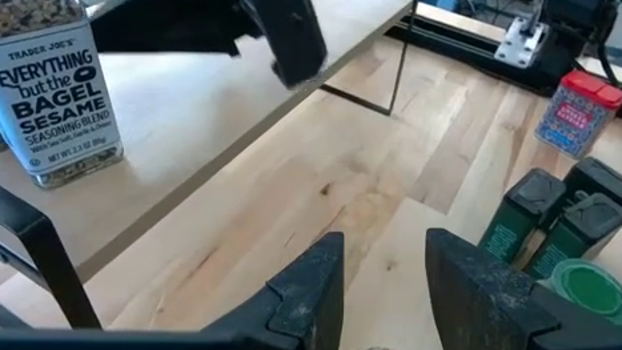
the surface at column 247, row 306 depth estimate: 7 cm.
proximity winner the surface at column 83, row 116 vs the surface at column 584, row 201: The surface at column 83, row 116.
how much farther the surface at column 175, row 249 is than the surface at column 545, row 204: 5 cm.
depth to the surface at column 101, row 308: 33 cm.
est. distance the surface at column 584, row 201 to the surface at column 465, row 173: 15 cm.
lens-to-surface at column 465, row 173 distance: 46 cm.
